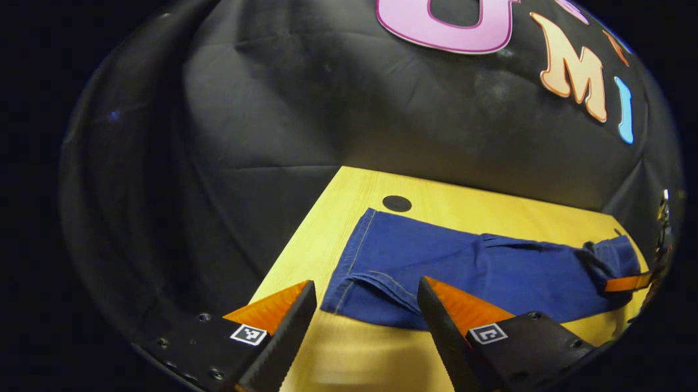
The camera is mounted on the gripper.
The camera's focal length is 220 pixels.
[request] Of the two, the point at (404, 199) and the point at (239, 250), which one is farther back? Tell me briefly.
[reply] The point at (239, 250) is the more distant one.
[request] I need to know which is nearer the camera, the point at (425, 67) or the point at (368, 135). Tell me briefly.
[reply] The point at (425, 67) sits closer.
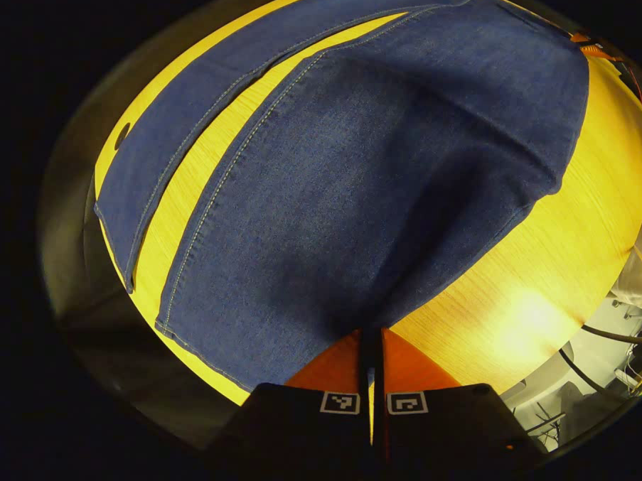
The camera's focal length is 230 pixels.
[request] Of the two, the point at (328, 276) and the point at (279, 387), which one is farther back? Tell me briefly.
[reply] The point at (328, 276) is the more distant one.
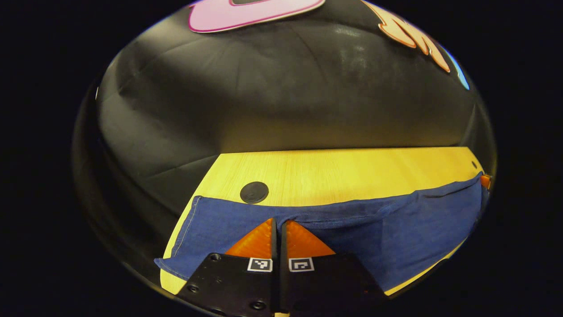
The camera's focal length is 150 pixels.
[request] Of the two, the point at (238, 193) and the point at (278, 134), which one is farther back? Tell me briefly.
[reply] The point at (278, 134) is the more distant one.
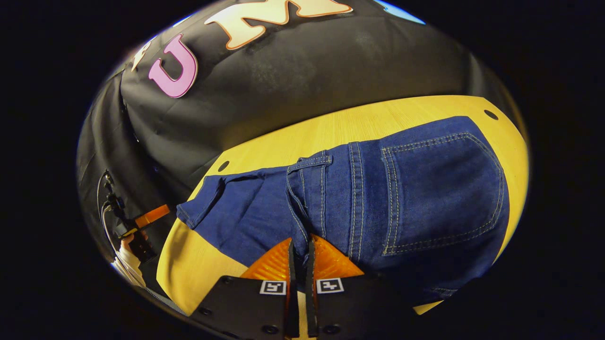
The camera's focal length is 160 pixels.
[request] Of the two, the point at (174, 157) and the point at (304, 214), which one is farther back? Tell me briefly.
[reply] The point at (174, 157) is the more distant one.
